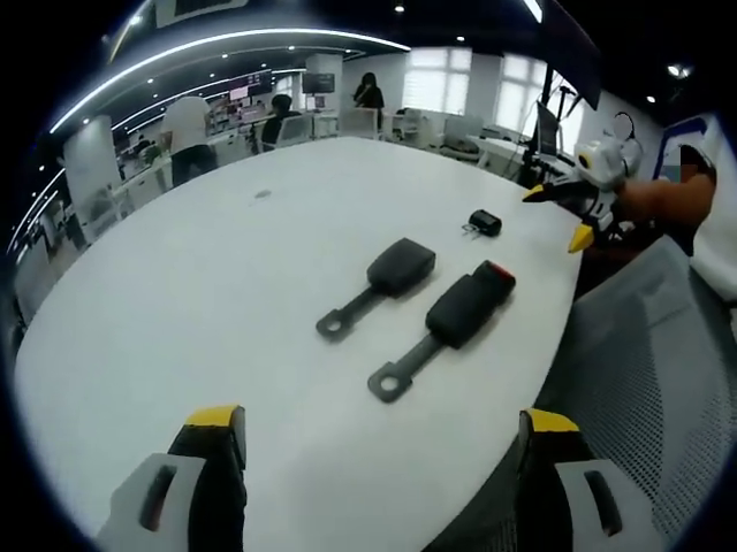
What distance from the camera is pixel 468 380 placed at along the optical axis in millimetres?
192

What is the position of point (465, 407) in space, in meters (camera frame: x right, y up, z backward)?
(0.070, -0.093, -0.174)

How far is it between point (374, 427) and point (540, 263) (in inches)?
13.43

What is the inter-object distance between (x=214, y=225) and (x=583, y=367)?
0.60m

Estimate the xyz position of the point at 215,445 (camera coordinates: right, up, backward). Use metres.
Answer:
(-0.058, -0.055, -0.060)

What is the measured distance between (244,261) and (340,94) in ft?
11.41

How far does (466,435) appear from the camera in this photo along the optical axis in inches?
6.18

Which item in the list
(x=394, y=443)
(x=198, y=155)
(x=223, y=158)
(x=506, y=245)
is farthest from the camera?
(x=223, y=158)

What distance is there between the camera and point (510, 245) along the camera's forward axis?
35.5 cm

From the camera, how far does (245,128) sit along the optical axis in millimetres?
1844

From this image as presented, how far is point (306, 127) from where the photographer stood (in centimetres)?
201.7

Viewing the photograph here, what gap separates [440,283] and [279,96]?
233.7 centimetres

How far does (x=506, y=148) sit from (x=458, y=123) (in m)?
1.73

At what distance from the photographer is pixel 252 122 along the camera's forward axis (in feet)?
6.29

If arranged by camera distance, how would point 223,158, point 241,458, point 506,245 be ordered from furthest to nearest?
point 223,158, point 506,245, point 241,458

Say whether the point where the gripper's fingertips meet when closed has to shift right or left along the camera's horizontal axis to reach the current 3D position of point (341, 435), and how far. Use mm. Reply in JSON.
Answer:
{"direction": "left", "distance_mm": 31}

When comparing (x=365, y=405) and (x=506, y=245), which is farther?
(x=506, y=245)

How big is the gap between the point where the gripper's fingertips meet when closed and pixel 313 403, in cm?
8.3

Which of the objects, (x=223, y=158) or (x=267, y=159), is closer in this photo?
(x=267, y=159)

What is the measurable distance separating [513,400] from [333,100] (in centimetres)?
365.0

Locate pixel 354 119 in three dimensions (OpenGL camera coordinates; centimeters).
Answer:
(-28.5, 200.1, -227.2)

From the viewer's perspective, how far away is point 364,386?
0.18 meters

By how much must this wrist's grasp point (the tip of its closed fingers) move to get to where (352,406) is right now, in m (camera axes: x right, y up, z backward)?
(-0.023, -0.028, -0.057)

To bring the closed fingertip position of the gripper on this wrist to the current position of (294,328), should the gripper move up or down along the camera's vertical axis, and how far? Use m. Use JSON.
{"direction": "up", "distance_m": 0.025}

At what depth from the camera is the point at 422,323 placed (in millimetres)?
234

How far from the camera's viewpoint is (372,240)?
13.03 inches
